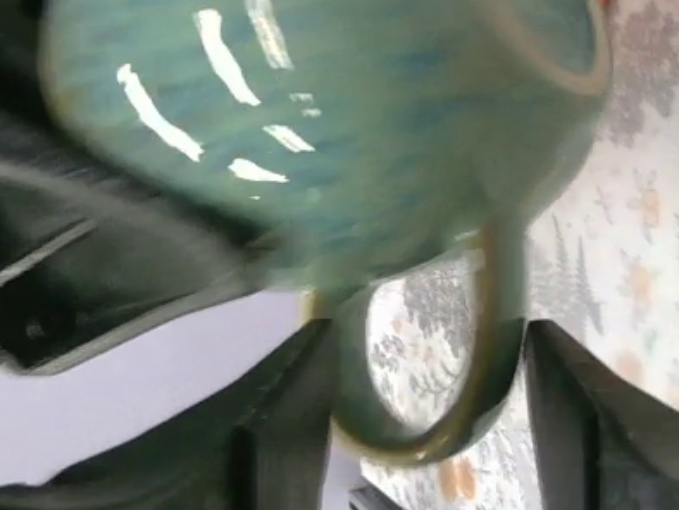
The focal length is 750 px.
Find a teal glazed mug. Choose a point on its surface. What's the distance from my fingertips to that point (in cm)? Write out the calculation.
Where the fingertips would meet: pixel (430, 336), depth: about 14.9 cm
Teal glazed mug: pixel (328, 54), depth: about 11.1 cm
Forward = object depth - fingertip depth = 11.1 - 14.9 = -3.8 cm
Right of the fingertips: about -1.5 cm
Down from the fingertips: about -4.7 cm
Straight-line distance = sqrt(forward^2 + right^2 + down^2) = sqrt((-3.8)^2 + (-1.5)^2 + (-4.7)^2) = 6.2 cm
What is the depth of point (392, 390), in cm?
67.9
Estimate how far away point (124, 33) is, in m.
0.121
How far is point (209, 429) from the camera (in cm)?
9.0
